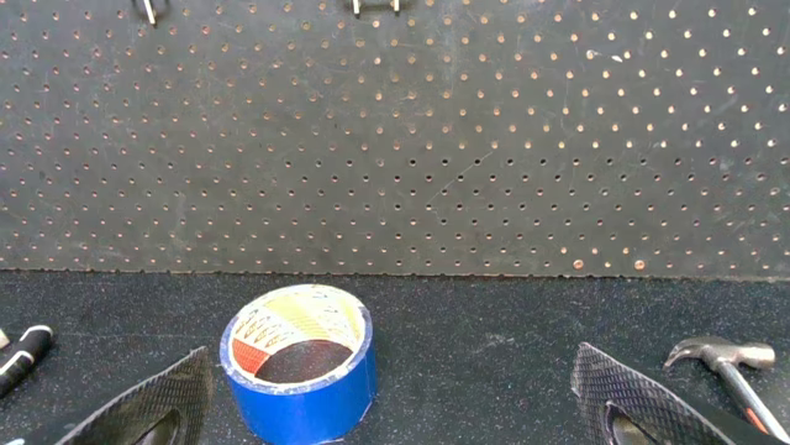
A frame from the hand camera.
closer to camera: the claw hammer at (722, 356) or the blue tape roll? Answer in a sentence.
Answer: From the camera's viewpoint, the closer of the claw hammer at (722, 356) and the blue tape roll is the blue tape roll.
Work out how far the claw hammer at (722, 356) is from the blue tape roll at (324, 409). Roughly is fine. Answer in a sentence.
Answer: The real-world distance between the claw hammer at (722, 356) and the blue tape roll at (324, 409) is approximately 0.25 meters.
